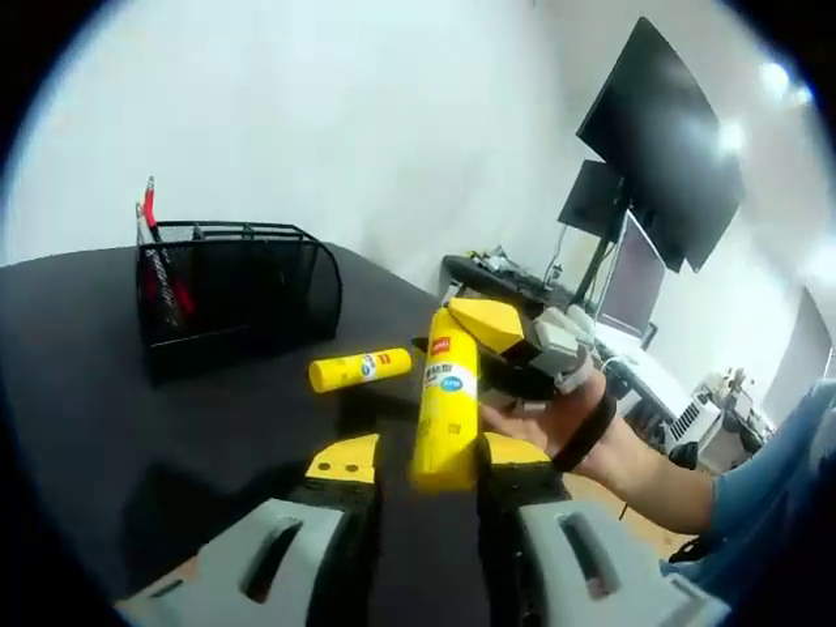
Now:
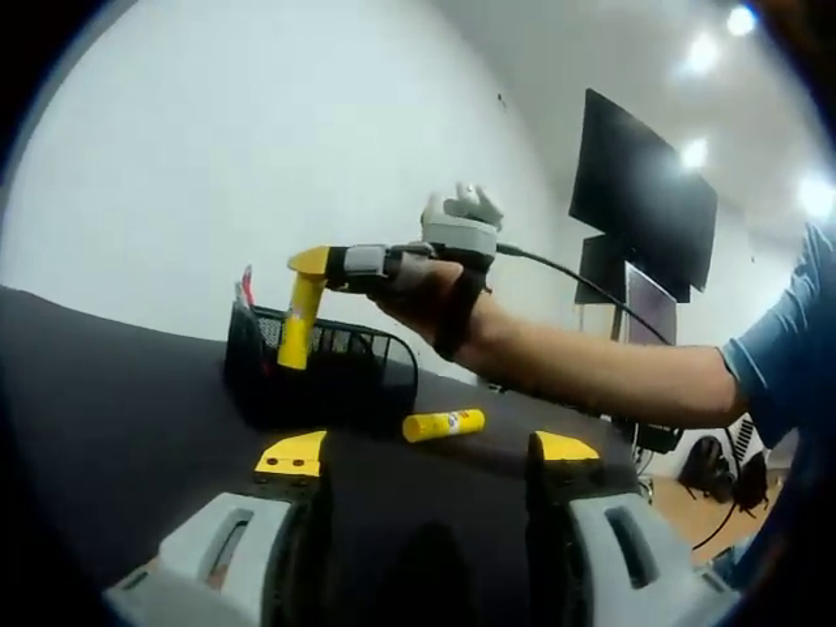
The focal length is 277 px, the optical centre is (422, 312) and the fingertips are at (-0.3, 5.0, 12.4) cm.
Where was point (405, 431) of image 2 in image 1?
[311, 378]
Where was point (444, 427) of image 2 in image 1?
[357, 376]
